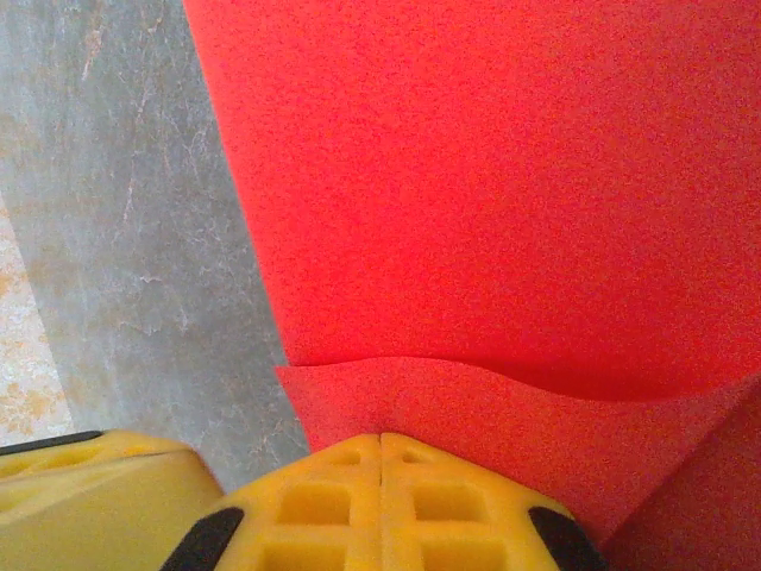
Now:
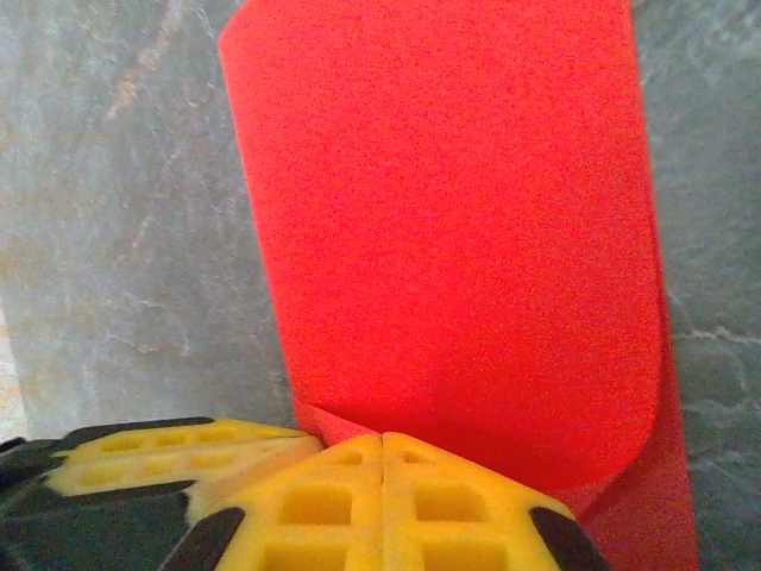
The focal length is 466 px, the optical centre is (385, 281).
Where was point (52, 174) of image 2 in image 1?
[51, 161]
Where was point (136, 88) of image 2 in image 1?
[100, 34]
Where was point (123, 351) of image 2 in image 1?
[133, 336]
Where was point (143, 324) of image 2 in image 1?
[144, 302]
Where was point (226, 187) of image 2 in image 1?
[195, 119]
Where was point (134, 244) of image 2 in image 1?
[125, 215]
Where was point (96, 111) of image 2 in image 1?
[73, 76]
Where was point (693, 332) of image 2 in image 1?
out of view
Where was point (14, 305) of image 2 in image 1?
[46, 308]
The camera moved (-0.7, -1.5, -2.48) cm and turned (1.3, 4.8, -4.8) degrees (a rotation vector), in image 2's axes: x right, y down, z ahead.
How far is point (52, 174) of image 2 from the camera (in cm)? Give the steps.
Same point in image 1: (51, 161)
Lens distortion: small
With the camera's turn undone = (51, 161) rotated by (-1.3, -4.8, 4.8) degrees = (2, 134)
Disparity in x = 2 - 52 = -50 px
Pixels from centre = 2 - 385 = -383 px
Depth = (focal length * move right - pixels from centre * move ahead) / disparity = (466 * (-0.7) - (-383) * (-2.48)) / (-50) = (-326.2 - 949.84) / (-50) = -1276.04 / (-50) = 25.5 cm
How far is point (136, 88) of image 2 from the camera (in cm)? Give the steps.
Same point in image 1: (100, 34)
Lens distortion: small
With the camera's turn undone = (100, 34) rotated by (-1.3, -4.8, 4.8) degrees = (70, 9)
Disparity in y = 9 - 88 = -79 px
Pixels from centre = 9 - 281 = -272 px
Depth = (focal length * move down - pixels from centre * move ahead) / disparity = (466 * (-1.5) - (-272) * (-2.48)) / (-79) = (-699 - 674.56) / (-79) = -1373.56 / (-79) = 17.4 cm
